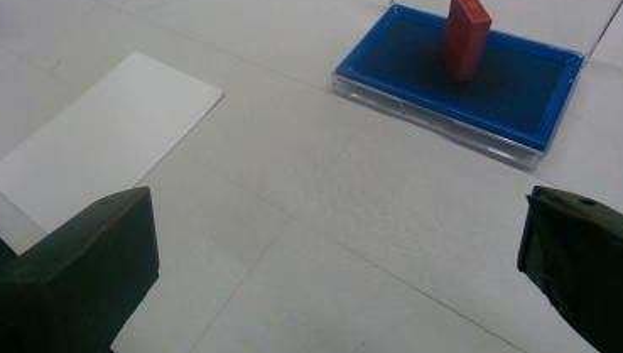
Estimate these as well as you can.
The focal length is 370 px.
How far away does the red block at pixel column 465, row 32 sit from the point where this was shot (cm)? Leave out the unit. 20.8
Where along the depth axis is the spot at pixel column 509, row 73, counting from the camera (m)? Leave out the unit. 0.233
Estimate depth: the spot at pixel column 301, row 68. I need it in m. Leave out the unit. 0.277
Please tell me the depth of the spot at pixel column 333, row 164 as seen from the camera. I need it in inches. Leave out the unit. 8.9
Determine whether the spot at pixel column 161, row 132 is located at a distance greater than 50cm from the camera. no
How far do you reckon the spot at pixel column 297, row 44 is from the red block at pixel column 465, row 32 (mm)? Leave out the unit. 131
